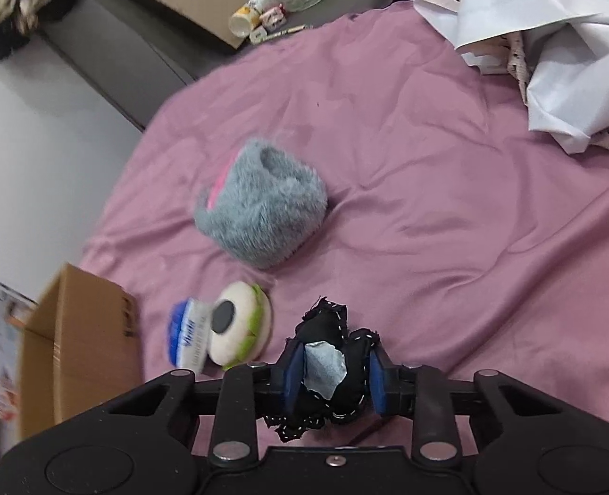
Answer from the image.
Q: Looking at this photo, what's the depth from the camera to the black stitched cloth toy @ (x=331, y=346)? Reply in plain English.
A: Approximately 5.4 inches.
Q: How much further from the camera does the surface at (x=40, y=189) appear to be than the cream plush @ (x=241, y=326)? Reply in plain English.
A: 36.1 inches more distance.
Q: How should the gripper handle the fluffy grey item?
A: Squeeze it gently around the middle and lift slowly.
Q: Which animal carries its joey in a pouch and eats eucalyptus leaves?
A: The koala.
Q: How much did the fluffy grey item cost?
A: The photo can't tell me what it cost.
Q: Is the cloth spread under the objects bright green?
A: No, it's pinkish-purple.
